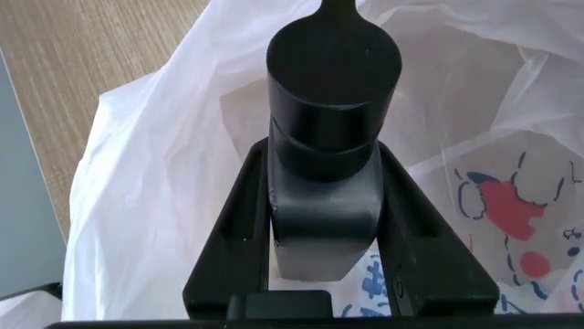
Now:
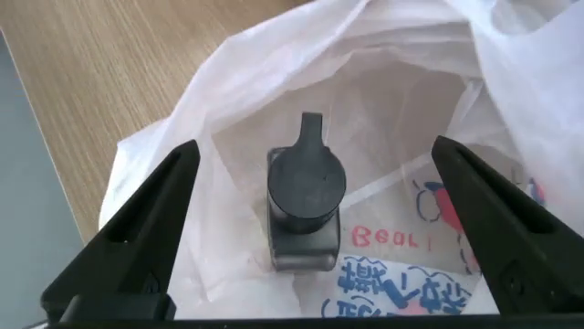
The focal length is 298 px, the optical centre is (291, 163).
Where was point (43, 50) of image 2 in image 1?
out of view
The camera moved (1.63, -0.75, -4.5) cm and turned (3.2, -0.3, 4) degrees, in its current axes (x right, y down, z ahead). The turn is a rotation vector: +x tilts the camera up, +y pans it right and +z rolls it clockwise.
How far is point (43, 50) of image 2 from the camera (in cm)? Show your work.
In image 1: out of view, so can't triangulate
Depth by eye ≈ 25.6 cm
